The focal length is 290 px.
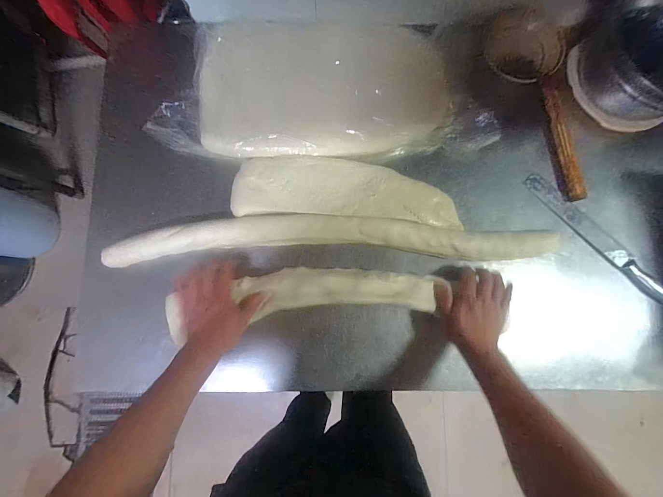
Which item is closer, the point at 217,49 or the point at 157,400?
the point at 157,400

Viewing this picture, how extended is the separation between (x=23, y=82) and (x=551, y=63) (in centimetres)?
187.7

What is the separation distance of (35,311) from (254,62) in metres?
1.477

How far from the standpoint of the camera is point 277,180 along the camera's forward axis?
57.7 cm

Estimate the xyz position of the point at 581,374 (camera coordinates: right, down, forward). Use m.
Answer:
(0.482, 0.243, 0.566)

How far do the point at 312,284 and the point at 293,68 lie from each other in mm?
448

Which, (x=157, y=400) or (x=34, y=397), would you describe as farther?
(x=34, y=397)

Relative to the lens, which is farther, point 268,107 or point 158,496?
point 158,496

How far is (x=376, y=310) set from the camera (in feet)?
1.913

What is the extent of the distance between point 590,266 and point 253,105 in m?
0.757

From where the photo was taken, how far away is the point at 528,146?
635 millimetres

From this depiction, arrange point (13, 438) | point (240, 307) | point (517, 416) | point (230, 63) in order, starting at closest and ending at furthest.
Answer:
point (517, 416), point (240, 307), point (230, 63), point (13, 438)

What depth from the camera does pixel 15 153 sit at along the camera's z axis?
1215 millimetres

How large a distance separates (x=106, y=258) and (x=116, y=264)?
0.019 metres

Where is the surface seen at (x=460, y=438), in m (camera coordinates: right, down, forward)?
(0.540, 0.798, 1.232)

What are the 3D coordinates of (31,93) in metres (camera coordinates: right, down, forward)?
(-1.298, -0.669, 1.269)

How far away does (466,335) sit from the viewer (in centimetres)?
48.1

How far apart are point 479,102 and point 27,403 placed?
1878 mm

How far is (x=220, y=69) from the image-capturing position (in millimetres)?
589

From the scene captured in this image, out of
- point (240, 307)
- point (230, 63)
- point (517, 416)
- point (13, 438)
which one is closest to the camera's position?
point (517, 416)

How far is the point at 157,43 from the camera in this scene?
75.7 centimetres

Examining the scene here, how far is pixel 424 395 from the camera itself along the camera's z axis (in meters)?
1.259

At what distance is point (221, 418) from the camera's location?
4.323ft
